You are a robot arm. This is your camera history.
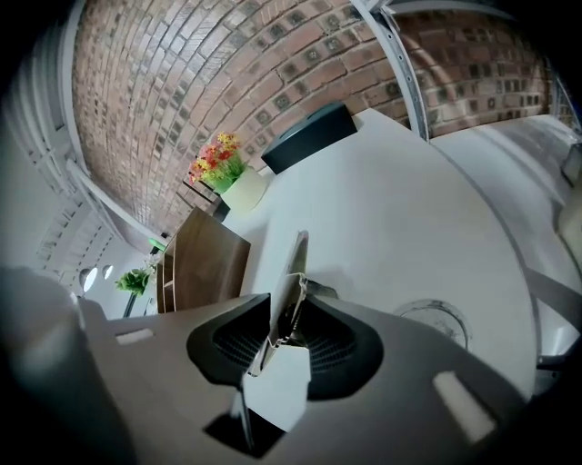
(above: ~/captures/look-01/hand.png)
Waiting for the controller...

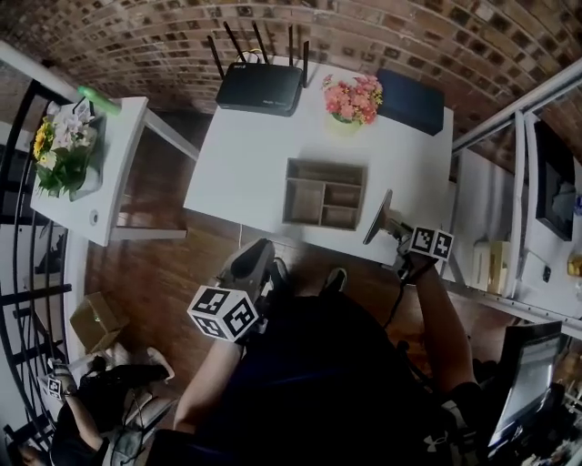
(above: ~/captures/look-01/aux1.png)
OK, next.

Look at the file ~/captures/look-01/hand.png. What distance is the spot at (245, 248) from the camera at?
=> ~23.8cm
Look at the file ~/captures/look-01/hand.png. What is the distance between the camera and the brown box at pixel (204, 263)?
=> ~16.9cm
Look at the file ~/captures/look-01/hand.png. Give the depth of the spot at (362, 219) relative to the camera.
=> ~13.4cm
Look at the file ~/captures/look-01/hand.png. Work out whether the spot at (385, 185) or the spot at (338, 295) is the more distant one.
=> the spot at (385, 185)
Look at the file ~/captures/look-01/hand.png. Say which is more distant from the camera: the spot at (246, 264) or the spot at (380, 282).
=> the spot at (246, 264)
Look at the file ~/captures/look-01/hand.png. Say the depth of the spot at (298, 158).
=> ~32.1cm
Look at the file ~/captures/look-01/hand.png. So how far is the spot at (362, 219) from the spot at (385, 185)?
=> ~5.2cm
